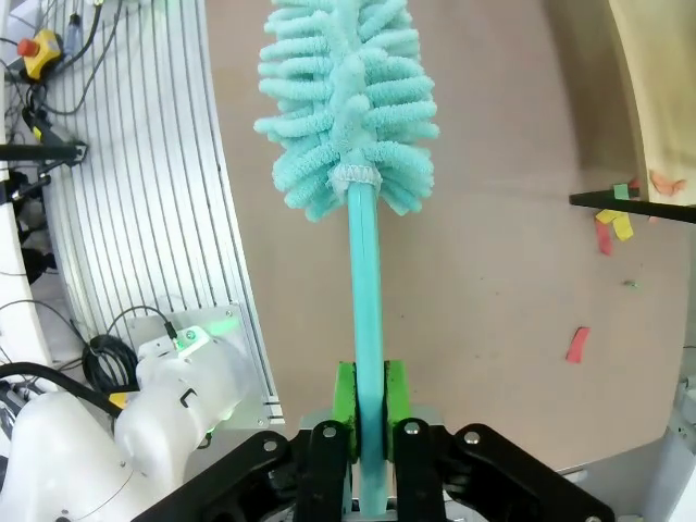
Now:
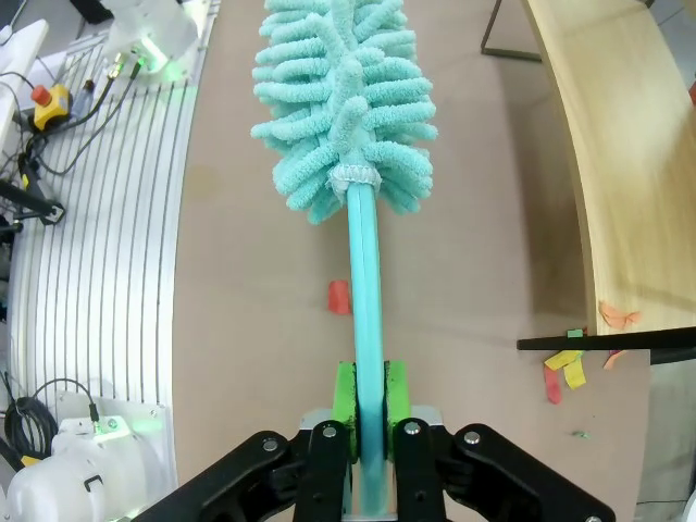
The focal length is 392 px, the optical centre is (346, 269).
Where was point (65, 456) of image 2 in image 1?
[156, 382]
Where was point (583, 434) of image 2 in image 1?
[634, 284]
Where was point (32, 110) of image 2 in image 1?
[20, 62]
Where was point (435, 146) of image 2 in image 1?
[466, 10]
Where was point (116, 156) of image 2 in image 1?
[126, 76]
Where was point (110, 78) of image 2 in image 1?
[97, 6]
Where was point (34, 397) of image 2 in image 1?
[105, 334]
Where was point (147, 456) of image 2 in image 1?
[230, 355]
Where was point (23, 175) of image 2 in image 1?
[33, 128]
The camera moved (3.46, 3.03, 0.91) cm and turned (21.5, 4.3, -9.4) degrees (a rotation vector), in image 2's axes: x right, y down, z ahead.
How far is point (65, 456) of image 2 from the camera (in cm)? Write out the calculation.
Match in image 1: (156, 382)
Lens distortion: too large to triangulate
Estimated depth ≈ 38.7 cm
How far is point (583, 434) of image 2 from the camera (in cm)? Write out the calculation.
Match in image 1: (634, 284)
Lens distortion: too large to triangulate
Estimated depth ≈ 37.9 cm
